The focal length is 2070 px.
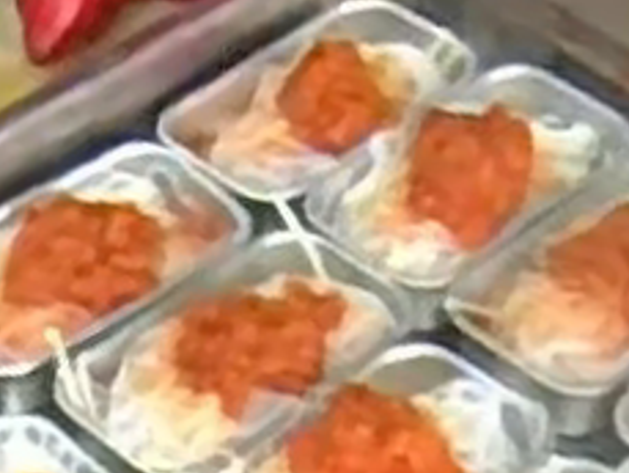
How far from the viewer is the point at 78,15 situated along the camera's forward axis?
79.9 centimetres

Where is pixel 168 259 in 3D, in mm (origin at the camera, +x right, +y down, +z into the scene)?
(-50, 8, 716)

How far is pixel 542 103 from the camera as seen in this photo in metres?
0.776

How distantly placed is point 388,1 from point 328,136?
98mm

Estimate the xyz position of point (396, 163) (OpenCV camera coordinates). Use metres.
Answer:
(0.030, -0.026, 0.752)

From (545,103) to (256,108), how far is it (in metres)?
0.108

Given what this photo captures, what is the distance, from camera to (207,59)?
79.3 centimetres

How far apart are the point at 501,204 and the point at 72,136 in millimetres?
159

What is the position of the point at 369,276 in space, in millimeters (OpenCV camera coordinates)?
(19, 14, 712)

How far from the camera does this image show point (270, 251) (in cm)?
71.7

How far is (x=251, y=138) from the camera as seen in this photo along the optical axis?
767 millimetres

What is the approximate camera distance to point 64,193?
72.3 centimetres

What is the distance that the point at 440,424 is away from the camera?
0.651m

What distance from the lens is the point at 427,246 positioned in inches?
28.25

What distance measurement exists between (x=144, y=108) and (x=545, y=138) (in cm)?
14.9

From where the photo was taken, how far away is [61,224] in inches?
28.16
